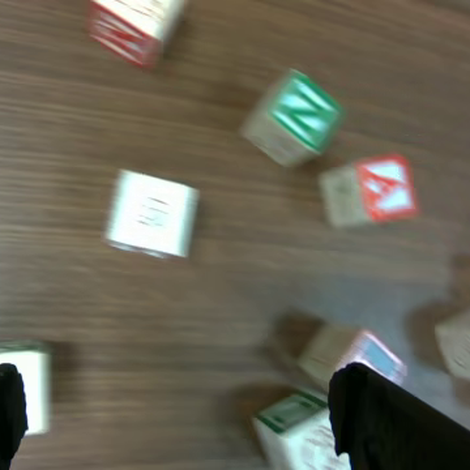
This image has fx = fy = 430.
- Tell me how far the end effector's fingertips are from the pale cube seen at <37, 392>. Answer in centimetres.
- I estimate 9.0 cm.
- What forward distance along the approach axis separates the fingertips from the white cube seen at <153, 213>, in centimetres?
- Approximately 9.5 cm.
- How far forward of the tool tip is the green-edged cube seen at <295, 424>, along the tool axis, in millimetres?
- Roughly 62 mm.
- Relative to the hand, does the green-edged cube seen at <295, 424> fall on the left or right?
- I'm going with right.
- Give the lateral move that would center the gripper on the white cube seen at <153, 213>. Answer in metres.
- It's 0.013 m to the left.
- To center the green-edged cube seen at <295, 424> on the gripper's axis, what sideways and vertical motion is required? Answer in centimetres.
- Shift 5.0 cm to the right and 8.7 cm down.
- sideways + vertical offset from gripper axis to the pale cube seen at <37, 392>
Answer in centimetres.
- In the gripper's frame, pointing the fingers straight at the pale cube seen at <37, 392> calls for a shift of 5.6 cm to the left and 5.2 cm down.
